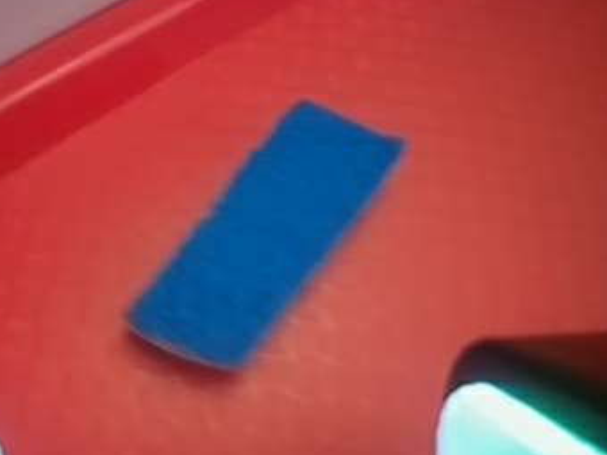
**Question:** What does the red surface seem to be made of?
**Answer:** Probably plastic

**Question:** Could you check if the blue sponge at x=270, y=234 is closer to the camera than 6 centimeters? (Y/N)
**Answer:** N

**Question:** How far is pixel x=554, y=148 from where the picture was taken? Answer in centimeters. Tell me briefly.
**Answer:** Roughly 18.3 centimeters from the viewpoint.

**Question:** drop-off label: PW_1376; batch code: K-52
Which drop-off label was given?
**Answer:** PW_1376

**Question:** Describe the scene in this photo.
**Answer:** A flat blue rectangular piece, which looks like a sponge or cloth, lies on a textured red surface with a raised edge. Part of a dark object with a glowing pale green area shows in the lower right corner. The picture is somewhat blurry.

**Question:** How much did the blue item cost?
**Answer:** Can't tell from the photo

